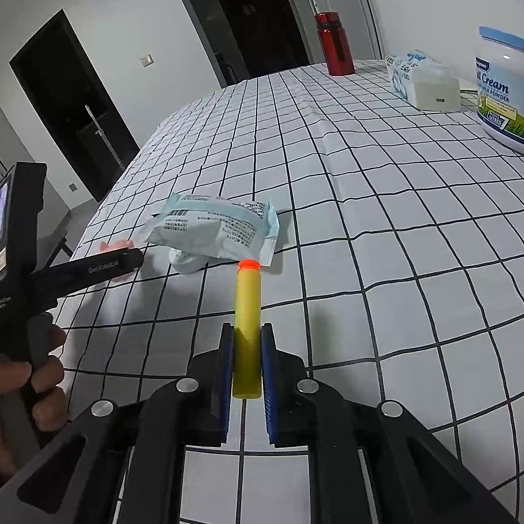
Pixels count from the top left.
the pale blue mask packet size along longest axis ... 10.0 cm
